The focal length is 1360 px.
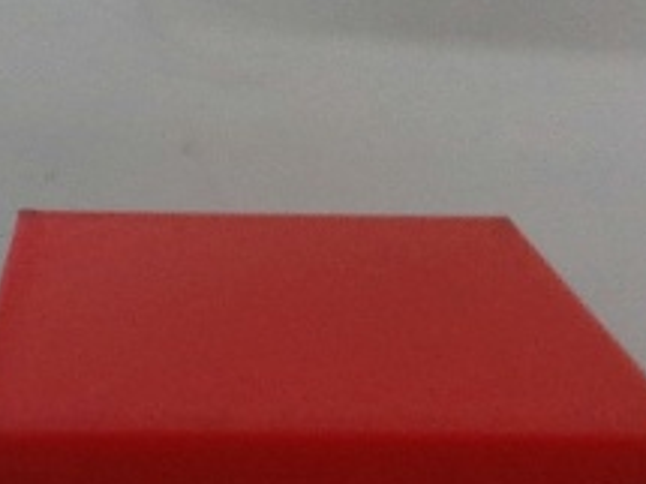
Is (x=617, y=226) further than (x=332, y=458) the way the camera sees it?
Yes

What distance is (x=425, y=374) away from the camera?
4.42 inches

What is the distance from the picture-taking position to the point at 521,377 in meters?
0.115

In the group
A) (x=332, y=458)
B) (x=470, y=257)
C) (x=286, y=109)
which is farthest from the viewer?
(x=286, y=109)

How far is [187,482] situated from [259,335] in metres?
0.022

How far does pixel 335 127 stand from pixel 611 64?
4.2 cm

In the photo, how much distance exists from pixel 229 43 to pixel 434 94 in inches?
1.26

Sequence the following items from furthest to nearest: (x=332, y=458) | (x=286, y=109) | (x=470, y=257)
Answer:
(x=286, y=109) > (x=470, y=257) > (x=332, y=458)

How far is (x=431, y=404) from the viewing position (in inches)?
4.21

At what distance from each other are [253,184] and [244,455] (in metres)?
0.112

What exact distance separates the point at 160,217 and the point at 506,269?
39 millimetres

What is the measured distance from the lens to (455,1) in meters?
0.204

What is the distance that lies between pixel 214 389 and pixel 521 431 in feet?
0.076

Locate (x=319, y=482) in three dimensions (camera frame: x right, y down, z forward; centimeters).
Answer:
(0.0, 1.7, 10.0)

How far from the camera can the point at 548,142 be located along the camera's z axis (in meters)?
0.210

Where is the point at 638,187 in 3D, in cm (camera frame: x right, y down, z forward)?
(4.8, -0.8, 21.3)

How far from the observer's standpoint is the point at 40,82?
202mm

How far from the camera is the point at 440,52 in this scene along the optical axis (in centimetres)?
20.5

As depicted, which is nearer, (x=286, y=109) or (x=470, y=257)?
(x=470, y=257)

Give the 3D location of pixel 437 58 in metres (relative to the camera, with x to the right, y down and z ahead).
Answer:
(0.017, -0.028, 0.205)

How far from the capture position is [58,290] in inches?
4.98

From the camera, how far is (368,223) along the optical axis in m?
0.155
